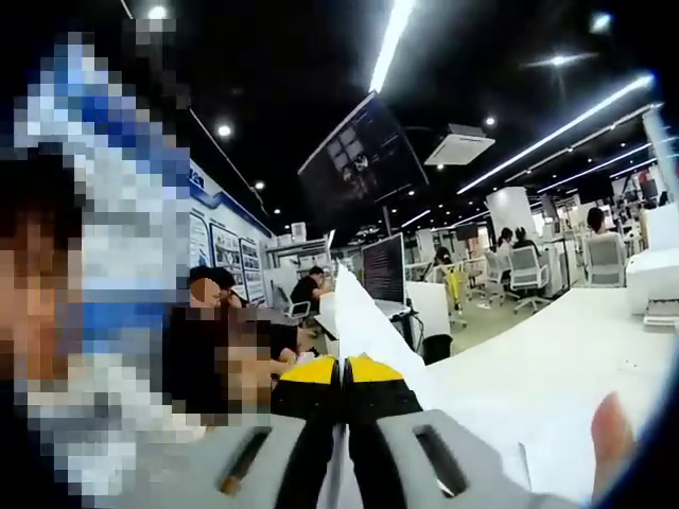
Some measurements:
Determine the additional camera distance of the surface at (499, 319) over the surface at (390, 199). Give it in m.
1.60 m
Could you figure out which of the surface at (248, 214) and the surface at (459, 288) is farther away?
the surface at (248, 214)
Report the depth value at the surface at (459, 135). Give it in m.
2.33 m
Camera distance of the surface at (510, 267) (m)?
2.45 m
How far back from the lens is the surface at (394, 70) (m)?
1.59 m
How far do you reckon the surface at (248, 214) is from the surface at (394, 70) (m)?
3.58 m
